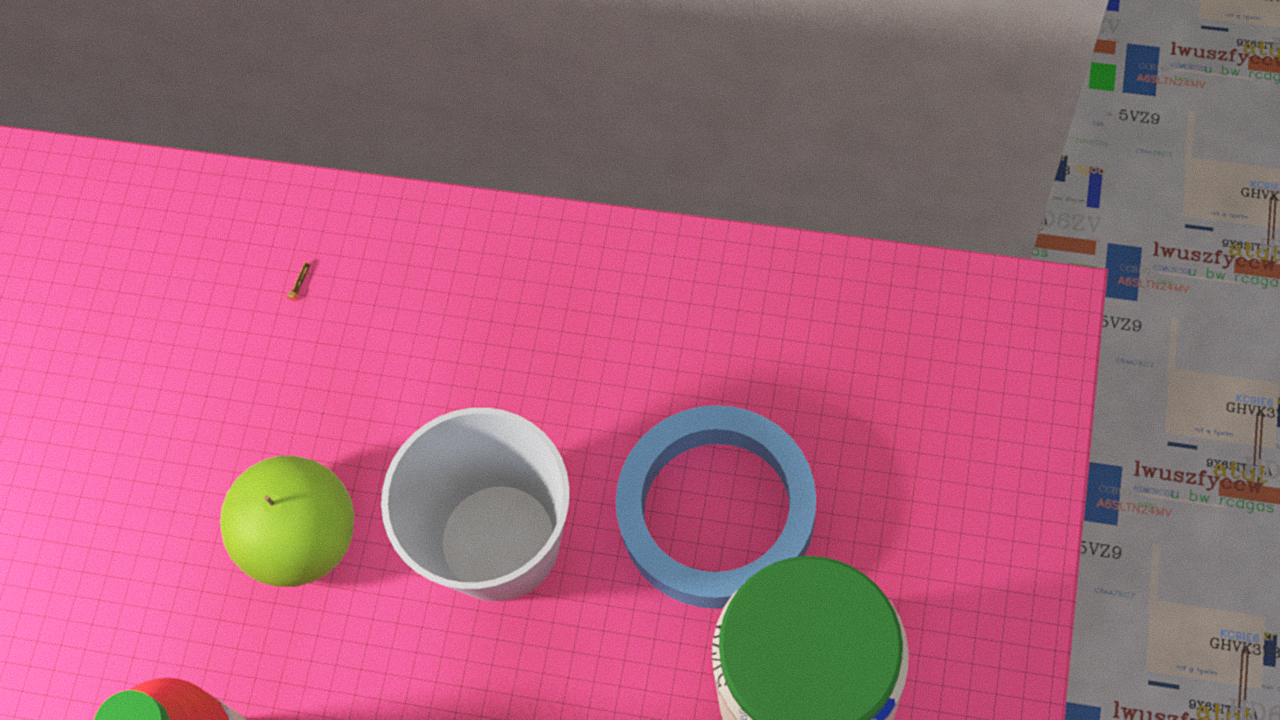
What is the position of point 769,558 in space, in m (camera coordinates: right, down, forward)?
(0.065, 0.100, 0.912)

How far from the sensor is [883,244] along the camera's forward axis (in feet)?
3.273

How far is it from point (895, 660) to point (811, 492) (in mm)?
147

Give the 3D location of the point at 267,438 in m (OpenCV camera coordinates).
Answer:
(-0.201, 0.042, 0.982)

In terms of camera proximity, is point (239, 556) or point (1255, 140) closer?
point (239, 556)

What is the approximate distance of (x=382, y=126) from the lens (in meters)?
1.701

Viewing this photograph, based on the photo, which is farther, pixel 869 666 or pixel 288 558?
pixel 288 558

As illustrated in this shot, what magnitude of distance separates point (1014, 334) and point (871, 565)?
0.150m

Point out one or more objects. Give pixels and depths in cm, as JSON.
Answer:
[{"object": "jar", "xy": [809, 645], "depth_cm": 79.8}]

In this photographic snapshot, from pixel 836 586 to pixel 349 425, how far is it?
0.307 m

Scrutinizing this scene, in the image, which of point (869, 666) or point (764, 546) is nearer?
point (869, 666)

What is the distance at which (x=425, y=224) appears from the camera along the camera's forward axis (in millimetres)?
1023

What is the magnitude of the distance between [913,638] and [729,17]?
64.9 cm

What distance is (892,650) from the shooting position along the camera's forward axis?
2.608 ft

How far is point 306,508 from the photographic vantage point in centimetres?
90.3

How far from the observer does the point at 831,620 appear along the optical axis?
80.2cm

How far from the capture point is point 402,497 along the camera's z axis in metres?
0.898

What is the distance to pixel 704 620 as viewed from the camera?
928 mm
